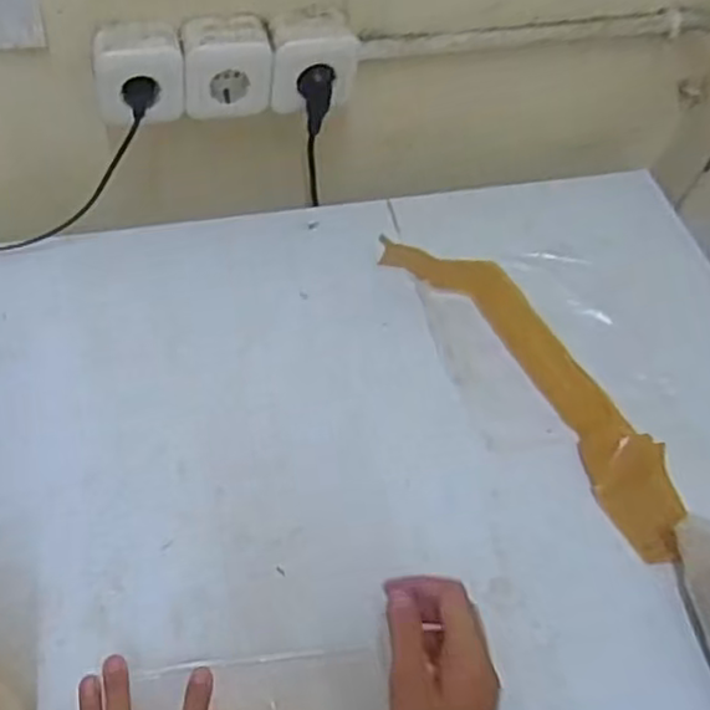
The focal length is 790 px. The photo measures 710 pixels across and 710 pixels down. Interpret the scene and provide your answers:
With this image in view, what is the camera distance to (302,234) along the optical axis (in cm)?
82.2

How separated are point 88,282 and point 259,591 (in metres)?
0.34

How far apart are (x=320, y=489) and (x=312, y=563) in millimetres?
62

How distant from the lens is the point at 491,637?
24.18 inches

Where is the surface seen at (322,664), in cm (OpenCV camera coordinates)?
(-2.3, 19.8, 51.8)

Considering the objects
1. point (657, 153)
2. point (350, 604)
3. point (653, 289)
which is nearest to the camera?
point (350, 604)

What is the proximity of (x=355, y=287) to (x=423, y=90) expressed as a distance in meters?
0.26

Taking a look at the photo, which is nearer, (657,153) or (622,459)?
(622,459)

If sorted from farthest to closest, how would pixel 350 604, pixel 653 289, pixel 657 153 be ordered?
pixel 657 153 → pixel 653 289 → pixel 350 604

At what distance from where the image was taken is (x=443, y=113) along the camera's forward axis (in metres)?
0.94

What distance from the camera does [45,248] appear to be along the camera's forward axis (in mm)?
761

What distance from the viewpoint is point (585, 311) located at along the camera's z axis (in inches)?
31.21

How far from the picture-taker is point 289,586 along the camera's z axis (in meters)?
0.61

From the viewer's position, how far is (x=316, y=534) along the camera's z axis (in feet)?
2.08

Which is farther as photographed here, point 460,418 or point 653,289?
point 653,289

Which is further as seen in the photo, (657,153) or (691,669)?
(657,153)

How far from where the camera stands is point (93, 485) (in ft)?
2.06

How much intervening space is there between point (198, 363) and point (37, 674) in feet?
0.96

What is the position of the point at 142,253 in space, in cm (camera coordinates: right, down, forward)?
(-21.6, -10.4, 77.9)

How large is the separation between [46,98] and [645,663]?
0.70 m

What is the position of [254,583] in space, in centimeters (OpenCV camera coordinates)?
(-7.9, 17.5, 60.8)

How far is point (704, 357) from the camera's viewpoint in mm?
784

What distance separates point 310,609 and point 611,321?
1.294ft
